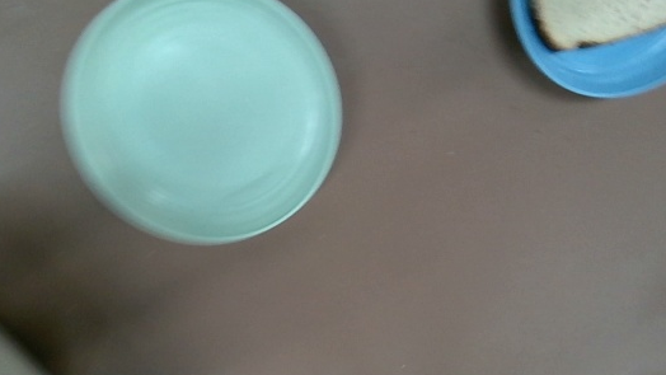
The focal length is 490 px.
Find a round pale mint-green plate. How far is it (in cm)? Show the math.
Location: (201, 109)
Opposite edges: (61, 111), (342, 111)
Span in the image = 342 − 61 = 281 px
True span ≈ 21.6 cm
Distance from the camera = focal length × true span ÷ span in the image = 490 × 21.6 ÷ 281 = 37.7 cm
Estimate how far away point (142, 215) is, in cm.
39.6
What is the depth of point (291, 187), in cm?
41.0
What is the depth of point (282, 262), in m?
0.452
